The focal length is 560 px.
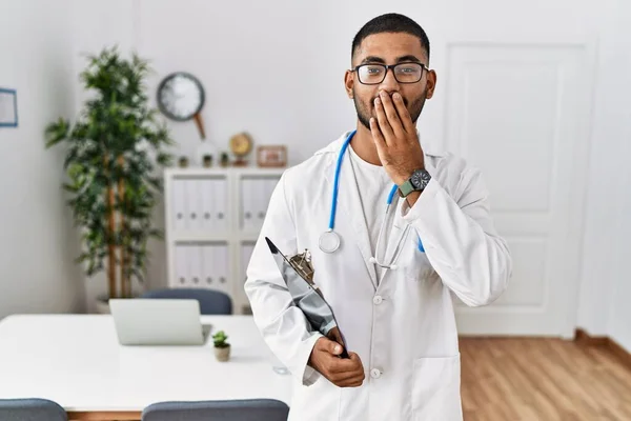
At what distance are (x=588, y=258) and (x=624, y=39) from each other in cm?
153

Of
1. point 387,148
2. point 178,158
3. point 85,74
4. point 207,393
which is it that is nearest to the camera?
point 387,148

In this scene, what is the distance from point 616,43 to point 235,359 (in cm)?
335

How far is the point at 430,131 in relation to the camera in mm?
3951

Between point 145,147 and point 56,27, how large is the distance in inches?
38.9

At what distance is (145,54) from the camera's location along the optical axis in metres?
4.06

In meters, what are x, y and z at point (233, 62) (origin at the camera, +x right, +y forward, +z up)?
(-0.60, 4.10, 1.09)

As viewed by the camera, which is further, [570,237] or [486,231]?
[570,237]

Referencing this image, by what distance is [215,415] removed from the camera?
147 centimetres

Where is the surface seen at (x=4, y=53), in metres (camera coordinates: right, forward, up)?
(-1.71, 3.05, 0.86)

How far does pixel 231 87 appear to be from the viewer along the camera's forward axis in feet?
13.5

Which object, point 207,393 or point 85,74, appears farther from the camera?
point 85,74

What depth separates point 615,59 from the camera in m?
3.76

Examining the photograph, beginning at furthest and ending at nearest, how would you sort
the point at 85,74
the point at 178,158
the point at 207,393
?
the point at 178,158 > the point at 85,74 > the point at 207,393

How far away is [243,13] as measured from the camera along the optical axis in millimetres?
4047

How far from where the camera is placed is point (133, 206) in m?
3.75

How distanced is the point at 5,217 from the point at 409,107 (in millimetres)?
2708

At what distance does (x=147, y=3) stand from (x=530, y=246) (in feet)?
10.9

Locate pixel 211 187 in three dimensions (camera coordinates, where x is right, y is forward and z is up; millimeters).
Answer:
(-712, 3814, 155)

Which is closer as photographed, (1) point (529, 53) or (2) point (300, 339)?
(2) point (300, 339)

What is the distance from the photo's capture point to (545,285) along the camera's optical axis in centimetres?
417

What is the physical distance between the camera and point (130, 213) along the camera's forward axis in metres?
3.75

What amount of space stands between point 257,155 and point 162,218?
2.89 feet
